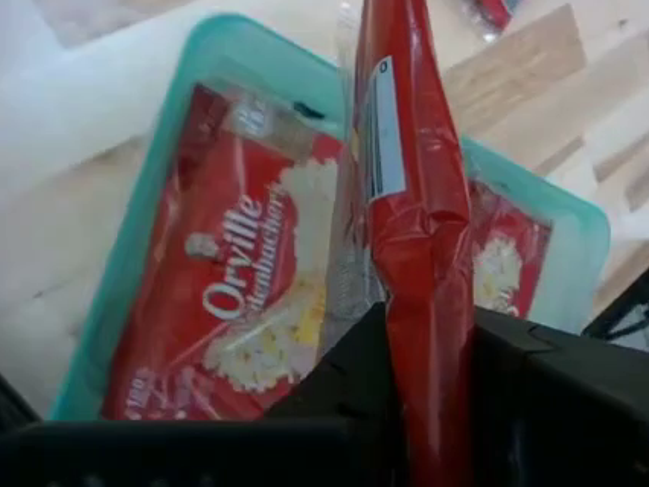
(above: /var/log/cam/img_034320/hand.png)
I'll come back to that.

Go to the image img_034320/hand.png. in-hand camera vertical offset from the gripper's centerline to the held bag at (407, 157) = 40 millimetres up
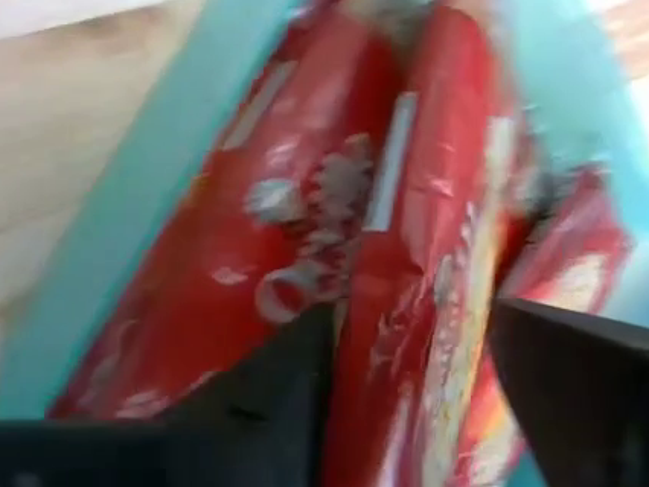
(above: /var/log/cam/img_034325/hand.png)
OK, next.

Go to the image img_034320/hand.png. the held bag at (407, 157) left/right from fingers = 3 millimetres to the left
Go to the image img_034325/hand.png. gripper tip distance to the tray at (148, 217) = 77 millimetres
